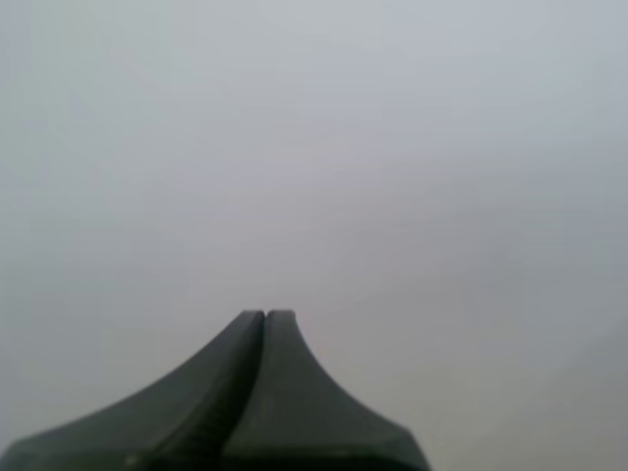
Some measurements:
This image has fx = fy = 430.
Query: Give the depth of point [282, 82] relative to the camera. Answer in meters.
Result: Around 0.39 meters
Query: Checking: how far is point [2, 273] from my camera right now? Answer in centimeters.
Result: Around 41 centimeters
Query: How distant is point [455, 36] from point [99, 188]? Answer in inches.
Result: Around 14 inches
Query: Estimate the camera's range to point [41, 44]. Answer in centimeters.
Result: Around 37 centimeters
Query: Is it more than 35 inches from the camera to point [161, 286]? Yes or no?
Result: No
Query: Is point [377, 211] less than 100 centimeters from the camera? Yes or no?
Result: Yes
